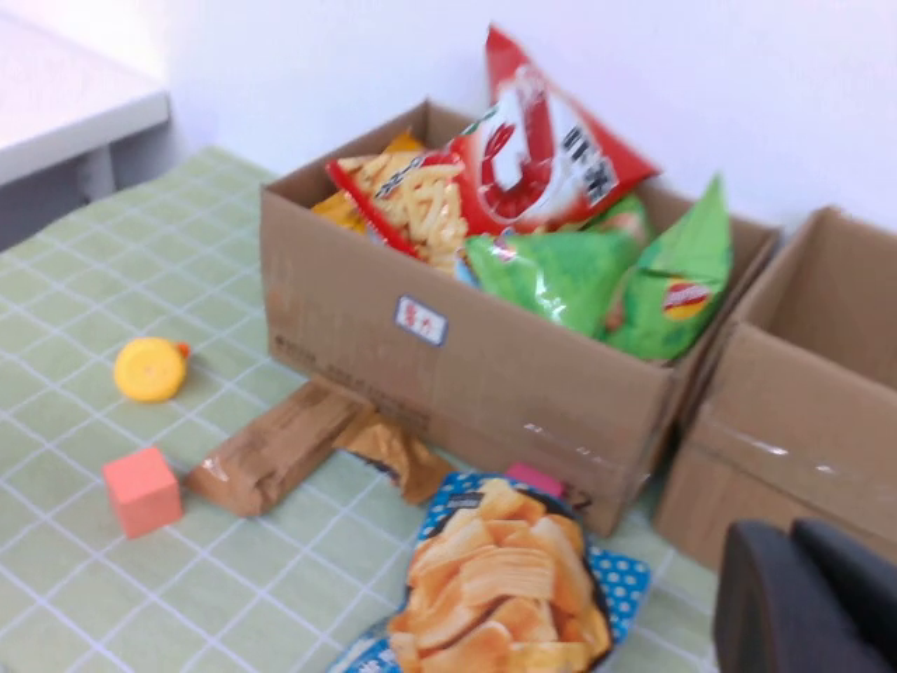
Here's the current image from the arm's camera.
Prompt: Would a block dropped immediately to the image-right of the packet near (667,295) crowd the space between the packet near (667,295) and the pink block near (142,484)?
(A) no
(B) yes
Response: A

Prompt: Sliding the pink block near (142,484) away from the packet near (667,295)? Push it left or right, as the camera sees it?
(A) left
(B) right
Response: A

